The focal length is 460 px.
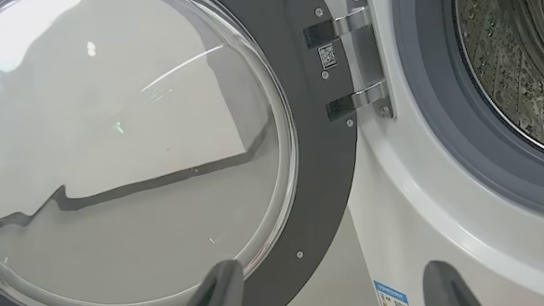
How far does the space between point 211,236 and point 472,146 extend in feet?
0.83

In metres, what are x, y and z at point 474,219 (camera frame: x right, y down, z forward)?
(0.202, 0.066, 0.435)

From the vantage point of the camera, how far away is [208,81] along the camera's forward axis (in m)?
0.39

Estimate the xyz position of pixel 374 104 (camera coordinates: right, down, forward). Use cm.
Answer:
(10.7, -5.0, 47.7)

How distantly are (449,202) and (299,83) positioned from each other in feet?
0.64

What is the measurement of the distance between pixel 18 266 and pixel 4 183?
6.8 cm

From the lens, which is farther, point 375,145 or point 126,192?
point 375,145

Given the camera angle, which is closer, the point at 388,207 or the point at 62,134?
the point at 62,134

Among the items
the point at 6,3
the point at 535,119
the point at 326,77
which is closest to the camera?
the point at 6,3

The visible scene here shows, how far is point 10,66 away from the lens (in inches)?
13.71

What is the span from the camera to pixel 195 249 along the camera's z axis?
41.9cm

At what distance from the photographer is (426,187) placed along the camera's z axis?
0.47 metres

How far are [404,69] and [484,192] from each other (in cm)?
13.9

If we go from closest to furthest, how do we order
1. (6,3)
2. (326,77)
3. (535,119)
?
(6,3), (326,77), (535,119)

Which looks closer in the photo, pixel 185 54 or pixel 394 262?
pixel 185 54

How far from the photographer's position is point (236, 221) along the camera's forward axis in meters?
0.43

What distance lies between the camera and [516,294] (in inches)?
16.11

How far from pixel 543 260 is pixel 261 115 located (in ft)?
0.95

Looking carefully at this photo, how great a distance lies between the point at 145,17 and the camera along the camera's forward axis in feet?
1.21

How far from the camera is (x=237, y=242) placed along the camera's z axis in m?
0.43

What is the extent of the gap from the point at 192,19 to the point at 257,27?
0.05 meters

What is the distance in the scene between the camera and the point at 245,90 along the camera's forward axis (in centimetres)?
40.4

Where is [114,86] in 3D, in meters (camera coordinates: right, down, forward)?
(-0.121, -0.051, 0.371)
